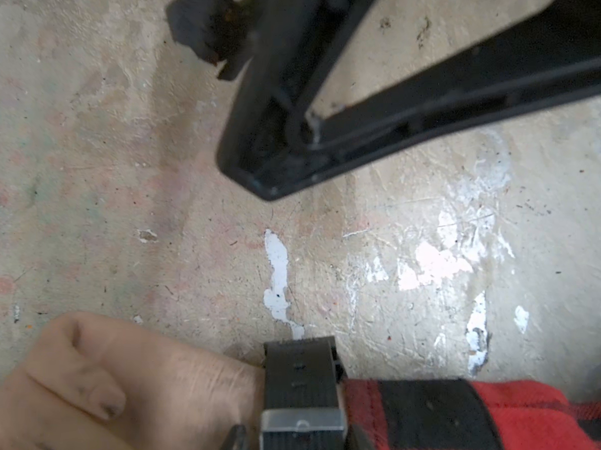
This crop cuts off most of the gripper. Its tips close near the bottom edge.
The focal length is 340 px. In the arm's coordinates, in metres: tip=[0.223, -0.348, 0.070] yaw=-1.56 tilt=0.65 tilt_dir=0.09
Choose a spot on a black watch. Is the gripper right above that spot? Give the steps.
Black watch: pixel (303, 391)
Going straight down, the gripper lands at: (299, 445)
Gap right in the image ≈ 0.001 m
Gap up in the image ≈ 0.014 m
Image right, in the arm's axes = (cos(yaw), sin(yaw)) = (cos(-1.56), sin(-1.56)) = (0.011, -1.000)
Image up, in the arm's axes = (-sin(yaw), cos(yaw)) = (1.000, 0.011)
Move = gap right · image right + gap up · image up = 0.001 · (0.011, -1.000) + 0.014 · (1.000, 0.011) = (0.014, -0.001) m
Goal = tip + move = (0.223, -0.348) + (0.014, -0.001) = (0.237, -0.349) m
Distance to move = √(0.014² + (-0.001)²) = 0.014 m
Lined up (within 0.02 m)? 0.014 < 0.02, so yes
